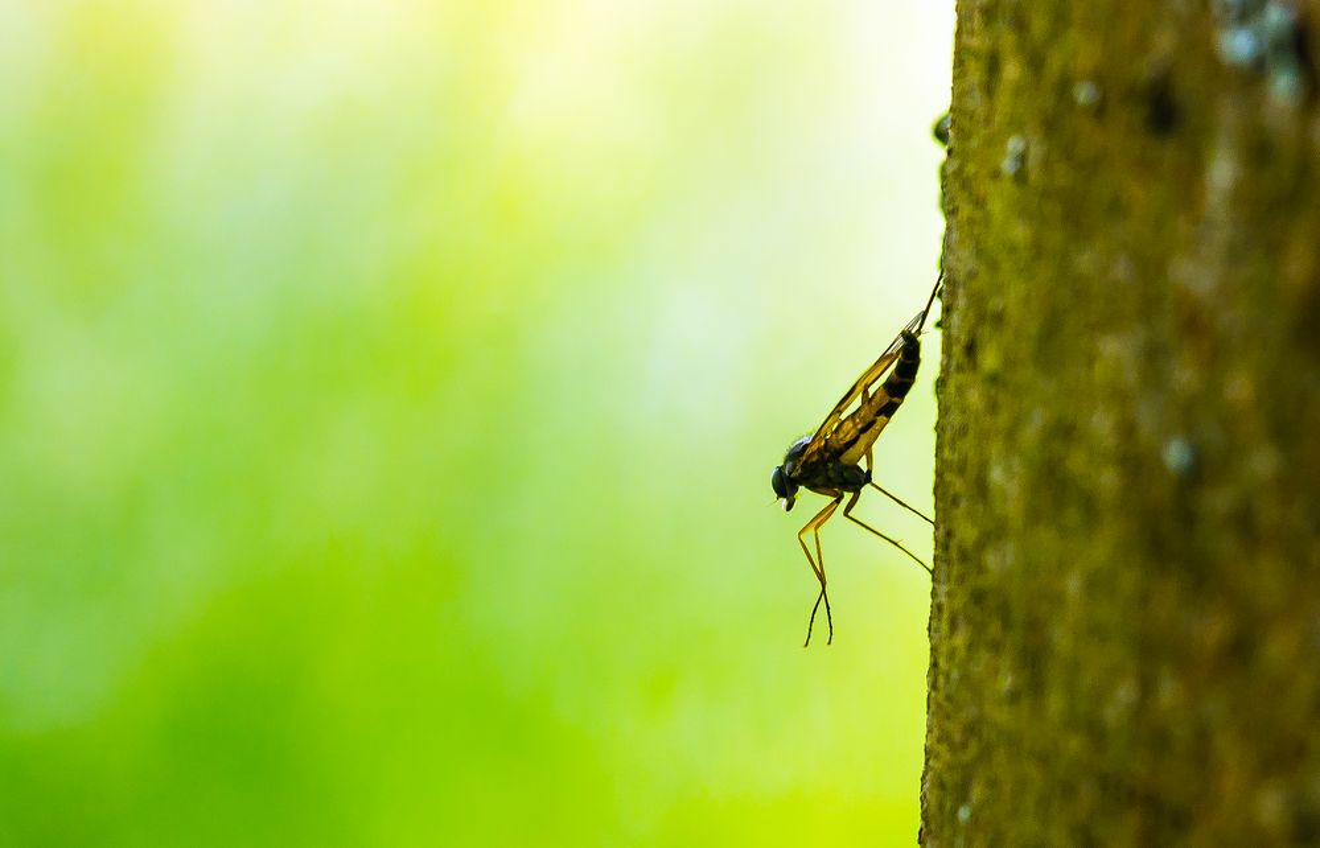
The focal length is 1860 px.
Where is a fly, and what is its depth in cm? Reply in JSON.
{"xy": [850, 448], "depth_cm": 11.3}
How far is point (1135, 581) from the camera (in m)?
0.063
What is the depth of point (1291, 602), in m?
0.060
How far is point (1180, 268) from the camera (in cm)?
6.2
